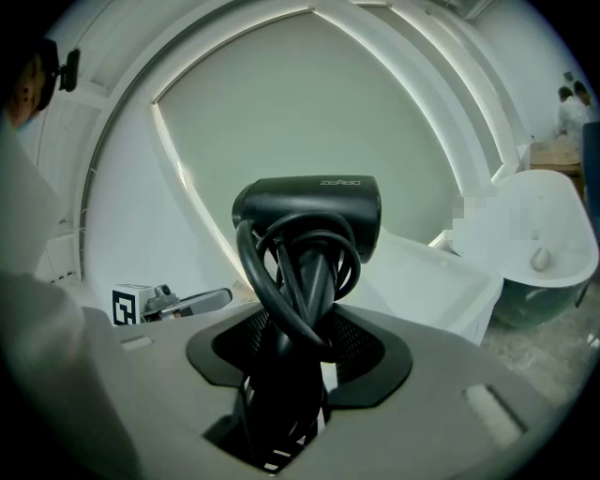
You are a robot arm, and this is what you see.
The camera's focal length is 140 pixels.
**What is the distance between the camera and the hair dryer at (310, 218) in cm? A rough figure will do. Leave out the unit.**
11

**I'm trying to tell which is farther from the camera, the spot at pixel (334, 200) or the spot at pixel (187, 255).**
spot at pixel (187, 255)

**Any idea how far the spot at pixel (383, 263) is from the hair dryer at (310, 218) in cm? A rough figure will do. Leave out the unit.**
45

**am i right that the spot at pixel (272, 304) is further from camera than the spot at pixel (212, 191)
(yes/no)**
No.

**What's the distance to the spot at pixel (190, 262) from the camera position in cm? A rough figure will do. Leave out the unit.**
66

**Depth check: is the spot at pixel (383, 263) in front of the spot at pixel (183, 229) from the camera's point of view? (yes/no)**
Yes.

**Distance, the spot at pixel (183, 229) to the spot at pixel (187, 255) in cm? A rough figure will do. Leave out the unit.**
15

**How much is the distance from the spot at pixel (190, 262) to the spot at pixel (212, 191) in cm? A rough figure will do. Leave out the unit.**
41

